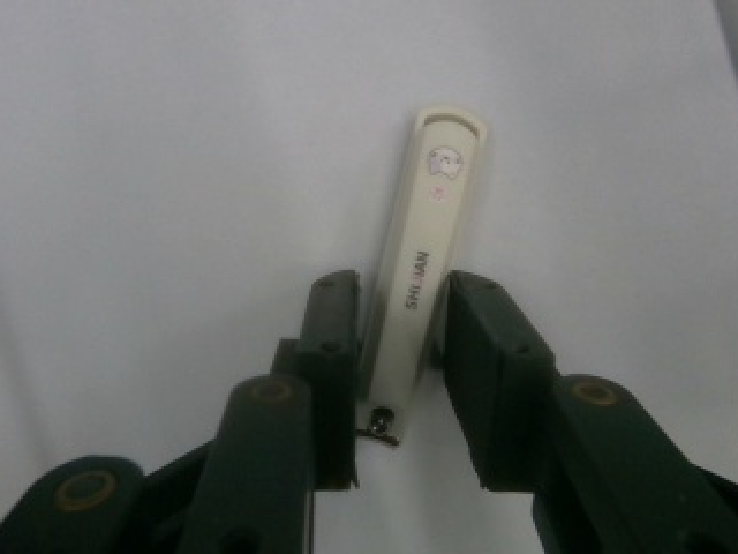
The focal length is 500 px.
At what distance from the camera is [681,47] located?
0.367ft

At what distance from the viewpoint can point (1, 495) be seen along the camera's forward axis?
0.364ft

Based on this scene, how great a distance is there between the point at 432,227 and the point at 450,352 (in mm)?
26

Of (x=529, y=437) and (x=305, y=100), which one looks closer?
(x=529, y=437)

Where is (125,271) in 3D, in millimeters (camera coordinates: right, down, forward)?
(-54, -1, 110)

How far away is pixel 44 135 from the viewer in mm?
109

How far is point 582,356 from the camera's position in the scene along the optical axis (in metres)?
0.113

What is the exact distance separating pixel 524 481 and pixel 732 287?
0.078 metres

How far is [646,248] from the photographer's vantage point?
4.45 inches

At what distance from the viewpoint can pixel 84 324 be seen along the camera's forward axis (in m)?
0.110

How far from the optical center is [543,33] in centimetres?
11.1

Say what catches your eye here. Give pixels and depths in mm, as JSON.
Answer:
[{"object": "cream nail clipper", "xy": [423, 271], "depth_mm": 90}]

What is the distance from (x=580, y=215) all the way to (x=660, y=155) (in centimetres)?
2.2

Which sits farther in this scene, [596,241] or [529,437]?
[596,241]

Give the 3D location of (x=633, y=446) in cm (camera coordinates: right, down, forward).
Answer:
(2.8, 1.8, 5.4)

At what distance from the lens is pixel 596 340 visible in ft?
0.372
